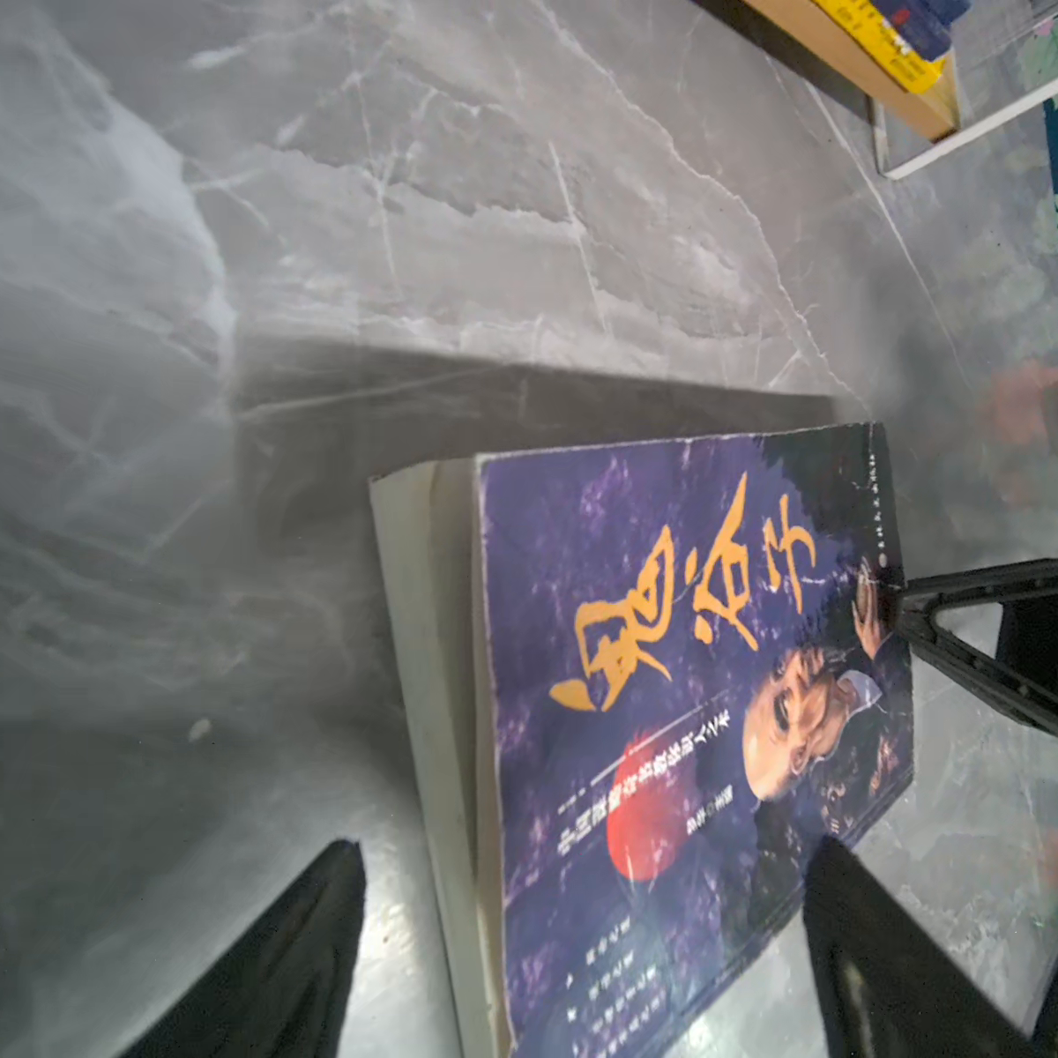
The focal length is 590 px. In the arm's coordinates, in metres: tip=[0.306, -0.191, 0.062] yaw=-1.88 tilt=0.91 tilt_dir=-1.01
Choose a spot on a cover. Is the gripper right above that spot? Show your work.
Cover: at (704, 670)
Spot straight below the gripper: (502, 840)
Gap right in the image ≈ 0.060 m
Gap up in the image ≈ 0.029 m
Image right, in the arm's axes = (cos(yaw), sin(yaw)) = (cos(-1.88), sin(-1.88)) = (-0.304, -0.953)
Image up, in the arm's axes = (-sin(yaw), cos(yaw)) = (0.953, -0.304)
Move = gap right × image right + gap up × image up = 0.060 × (-0.304, -0.953) + 0.029 × (0.953, -0.304) = (0.009, -0.066) m
Goal = tip + move = (0.306, -0.191) + (0.009, -0.066) = (0.315, -0.257) m
Distance to move = √(0.009² + (-0.066)²) = 0.067 m
Lined up (within 0.02 m)? 0.067 ≥ 0.02, so no
